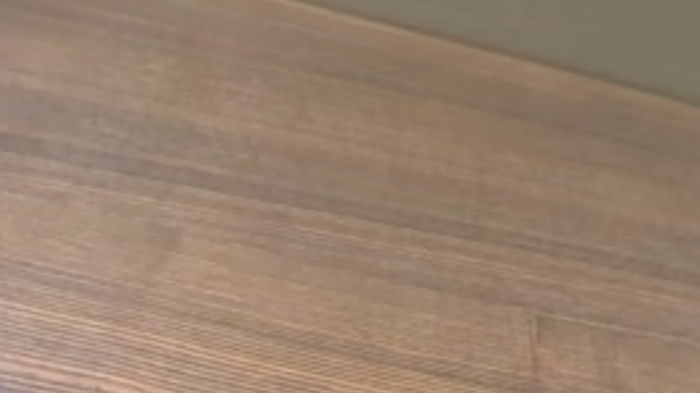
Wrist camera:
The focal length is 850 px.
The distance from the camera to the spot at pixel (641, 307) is 407 millimeters.
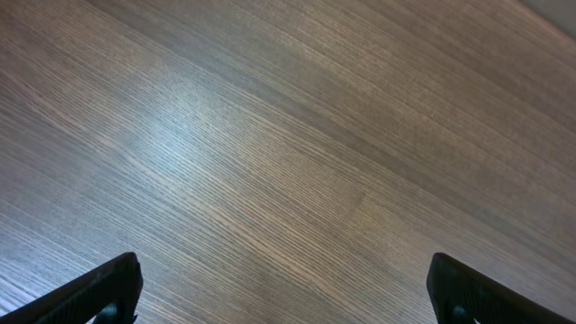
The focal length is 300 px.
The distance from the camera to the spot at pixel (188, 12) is 286 millimeters.
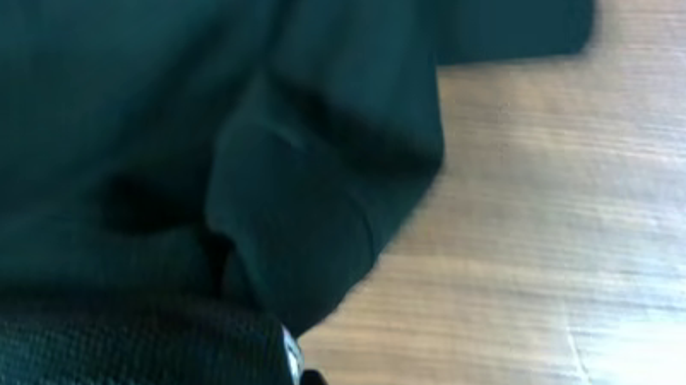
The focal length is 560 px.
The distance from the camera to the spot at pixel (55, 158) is 211 millimeters.
